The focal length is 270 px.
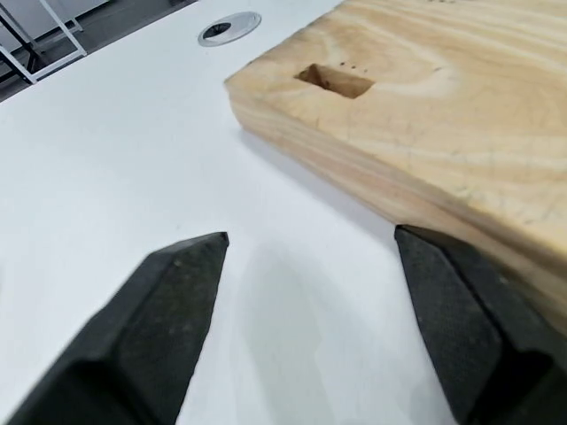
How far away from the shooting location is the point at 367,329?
97 millimetres

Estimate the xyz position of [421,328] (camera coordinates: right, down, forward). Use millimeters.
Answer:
(35, 28, 75)

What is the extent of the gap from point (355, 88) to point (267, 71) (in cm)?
5.2

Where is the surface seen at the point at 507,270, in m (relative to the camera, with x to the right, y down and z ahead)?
(0.062, 0.013, 0.079)

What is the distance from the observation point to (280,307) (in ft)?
0.35

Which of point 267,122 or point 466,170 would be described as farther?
point 267,122

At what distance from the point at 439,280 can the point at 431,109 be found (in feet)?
0.22

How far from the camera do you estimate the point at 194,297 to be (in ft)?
0.24

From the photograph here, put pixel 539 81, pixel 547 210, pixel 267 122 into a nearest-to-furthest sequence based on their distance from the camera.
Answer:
pixel 547 210 → pixel 539 81 → pixel 267 122

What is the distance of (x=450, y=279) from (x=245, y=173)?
12.1 centimetres

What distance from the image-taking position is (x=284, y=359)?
97 millimetres

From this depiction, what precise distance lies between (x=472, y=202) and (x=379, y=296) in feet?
0.15

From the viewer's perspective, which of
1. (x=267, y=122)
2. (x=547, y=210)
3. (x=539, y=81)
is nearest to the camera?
(x=547, y=210)

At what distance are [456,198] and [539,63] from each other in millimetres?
79

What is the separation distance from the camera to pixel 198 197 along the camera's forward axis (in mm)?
153

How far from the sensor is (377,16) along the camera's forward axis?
0.15 m

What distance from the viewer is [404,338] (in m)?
0.09

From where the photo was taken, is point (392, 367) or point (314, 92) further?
point (314, 92)

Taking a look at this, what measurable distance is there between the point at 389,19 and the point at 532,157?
0.12 m

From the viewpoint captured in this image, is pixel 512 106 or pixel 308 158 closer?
pixel 512 106

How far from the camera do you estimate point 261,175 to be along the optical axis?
151mm

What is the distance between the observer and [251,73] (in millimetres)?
153

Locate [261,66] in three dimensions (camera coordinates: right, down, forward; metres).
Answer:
(-0.019, -0.091, 0.153)
